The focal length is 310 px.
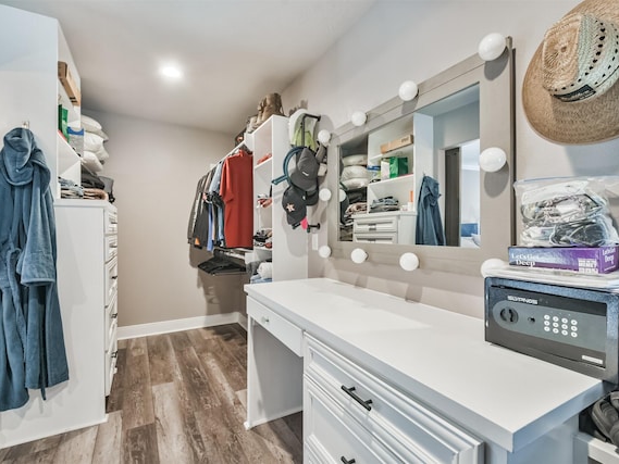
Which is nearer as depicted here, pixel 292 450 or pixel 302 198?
pixel 292 450

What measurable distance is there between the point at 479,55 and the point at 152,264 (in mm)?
3474

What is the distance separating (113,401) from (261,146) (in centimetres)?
214

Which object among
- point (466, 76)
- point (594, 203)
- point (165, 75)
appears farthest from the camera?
point (165, 75)

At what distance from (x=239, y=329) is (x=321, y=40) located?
119 inches

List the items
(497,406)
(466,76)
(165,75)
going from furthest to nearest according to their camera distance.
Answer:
(165,75) > (466,76) > (497,406)

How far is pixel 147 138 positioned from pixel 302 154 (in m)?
2.29

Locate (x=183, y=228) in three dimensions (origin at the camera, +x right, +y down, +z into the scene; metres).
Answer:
(-1.50, -0.04, 3.63)

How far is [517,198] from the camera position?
1.02m

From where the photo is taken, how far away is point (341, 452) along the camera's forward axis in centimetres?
100

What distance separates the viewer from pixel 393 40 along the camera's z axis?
1.53 meters

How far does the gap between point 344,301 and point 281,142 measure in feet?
4.22

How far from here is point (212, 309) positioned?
12.3 ft

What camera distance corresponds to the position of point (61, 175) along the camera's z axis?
215 cm

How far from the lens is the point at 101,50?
6.78 feet

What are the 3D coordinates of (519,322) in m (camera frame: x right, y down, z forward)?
(0.54, 0.23, 0.80)

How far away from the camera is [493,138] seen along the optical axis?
1071 millimetres

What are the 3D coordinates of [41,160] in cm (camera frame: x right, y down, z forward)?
(-143, -38, 163)

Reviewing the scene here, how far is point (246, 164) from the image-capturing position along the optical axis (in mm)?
2638

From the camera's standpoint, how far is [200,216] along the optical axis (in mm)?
3082

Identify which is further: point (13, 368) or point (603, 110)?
point (13, 368)

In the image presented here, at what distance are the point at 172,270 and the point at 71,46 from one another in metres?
2.27

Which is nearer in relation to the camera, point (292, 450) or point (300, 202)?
point (292, 450)
